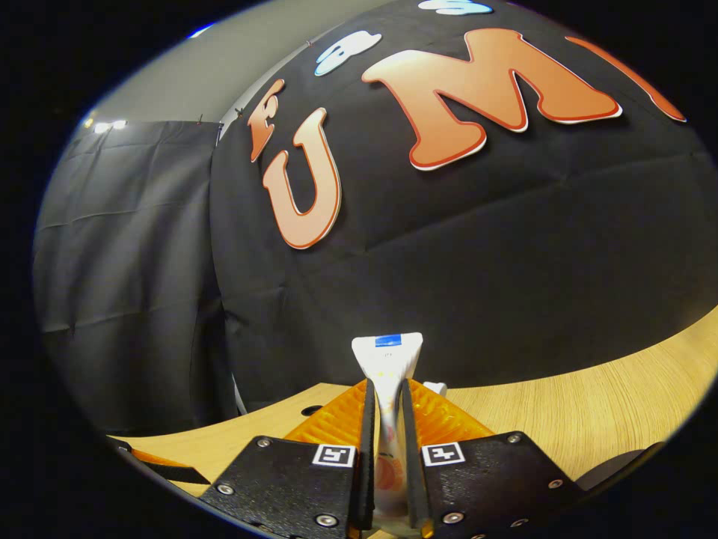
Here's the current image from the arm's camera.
What's the range from the camera to the spot at [281, 180]? Answer in a sentence. The depth is 53.3cm.
Guess how far the spot at [267, 269] is from the lens. Tell me briefly. 61.1cm, roughly.
Which is the closer of the two, the spot at [551, 345] or the spot at [195, 364]? Answer in a sentence. The closer one is the spot at [551, 345].
Find the real distance, not the image one, between the spot at [346, 176] and the spot at [501, 345]. Tell me briefly. Looks like 38.5cm.
How much farther away does the spot at [346, 176] sit than the spot at [501, 345]? Tell me briefly. by 12.7cm
